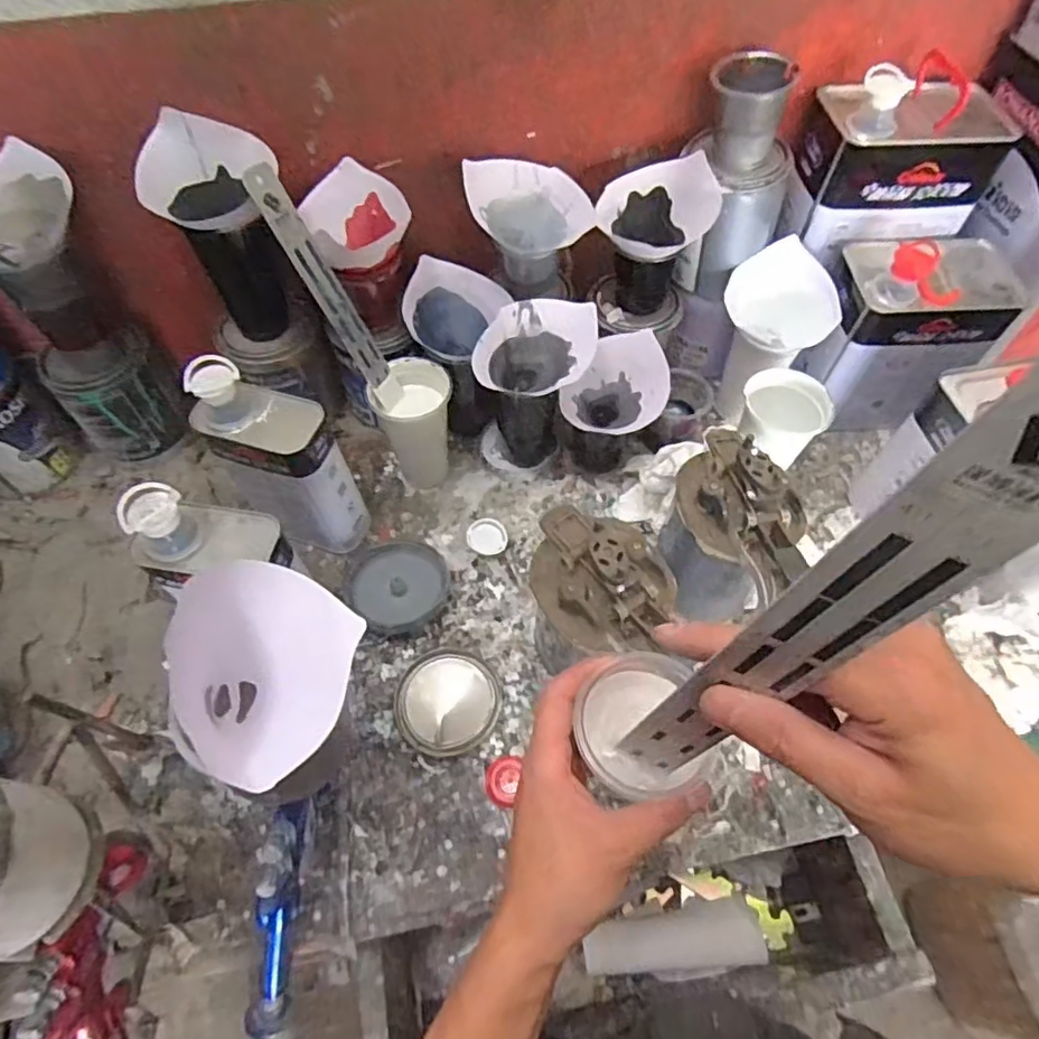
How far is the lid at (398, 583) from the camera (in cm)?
67.2
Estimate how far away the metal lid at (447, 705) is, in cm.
61.3
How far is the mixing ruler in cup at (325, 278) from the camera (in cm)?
60.0
